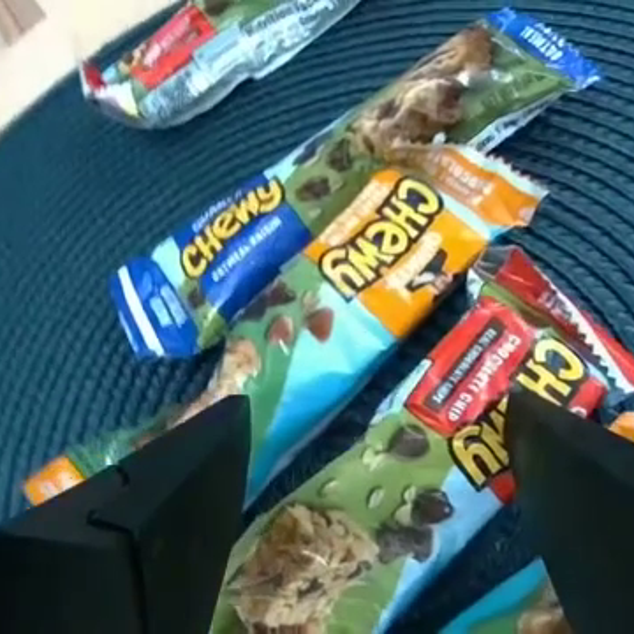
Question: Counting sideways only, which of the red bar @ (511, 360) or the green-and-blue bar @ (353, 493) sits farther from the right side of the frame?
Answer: the green-and-blue bar

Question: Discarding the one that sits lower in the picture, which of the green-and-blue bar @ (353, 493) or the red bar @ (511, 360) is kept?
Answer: the red bar

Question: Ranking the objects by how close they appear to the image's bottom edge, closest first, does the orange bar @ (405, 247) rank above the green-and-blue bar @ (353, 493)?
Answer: no

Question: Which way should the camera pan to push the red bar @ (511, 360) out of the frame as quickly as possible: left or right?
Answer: left

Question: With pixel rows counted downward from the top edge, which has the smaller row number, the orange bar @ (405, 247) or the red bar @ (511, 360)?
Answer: the orange bar

